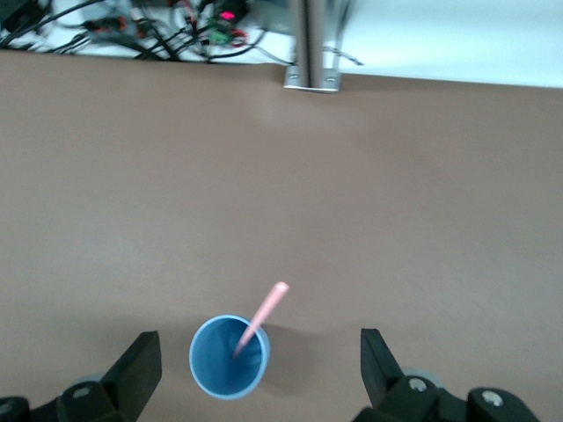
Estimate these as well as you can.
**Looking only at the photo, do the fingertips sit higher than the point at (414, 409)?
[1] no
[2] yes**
2

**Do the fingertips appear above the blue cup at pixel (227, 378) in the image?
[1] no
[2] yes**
2

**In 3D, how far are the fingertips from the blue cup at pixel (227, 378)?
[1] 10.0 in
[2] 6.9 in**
1

